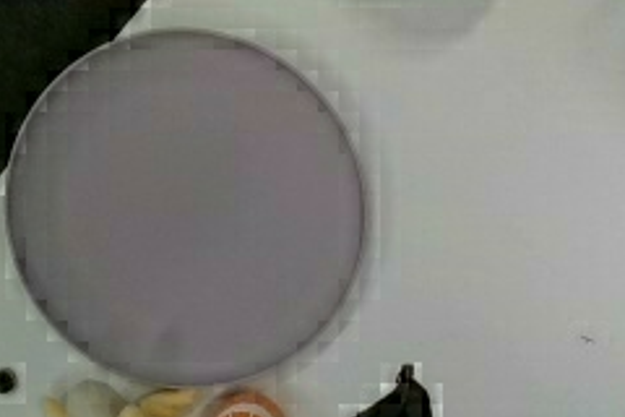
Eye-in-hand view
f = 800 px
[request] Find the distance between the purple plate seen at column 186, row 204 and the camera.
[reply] 53.0 cm.
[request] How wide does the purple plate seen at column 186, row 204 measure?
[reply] 22.8 cm.
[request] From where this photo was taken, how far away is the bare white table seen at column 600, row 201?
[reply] 56.5 cm.
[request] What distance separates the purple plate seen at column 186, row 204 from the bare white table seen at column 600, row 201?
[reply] 28.4 cm.
